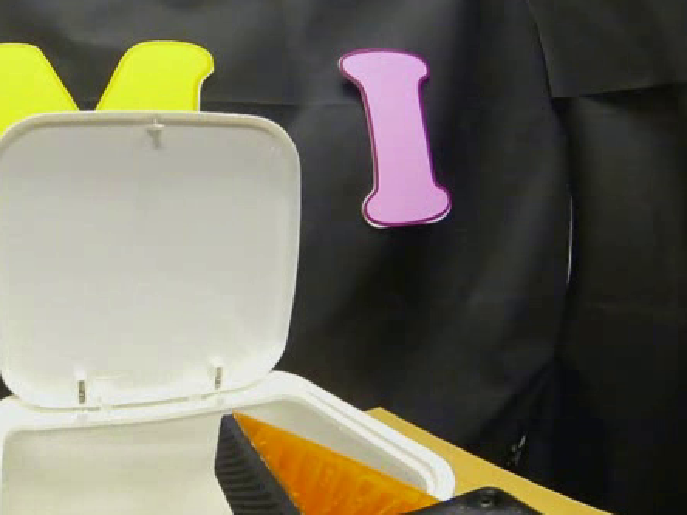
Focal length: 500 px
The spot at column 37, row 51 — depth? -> 18.7 inches
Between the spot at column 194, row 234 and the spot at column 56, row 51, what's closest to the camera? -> the spot at column 194, row 234
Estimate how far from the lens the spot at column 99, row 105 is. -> 20.9 inches
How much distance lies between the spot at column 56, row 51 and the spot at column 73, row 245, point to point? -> 17.1 inches
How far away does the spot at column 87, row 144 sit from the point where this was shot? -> 8.8 inches
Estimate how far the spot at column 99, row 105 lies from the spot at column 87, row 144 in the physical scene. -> 14.9 inches
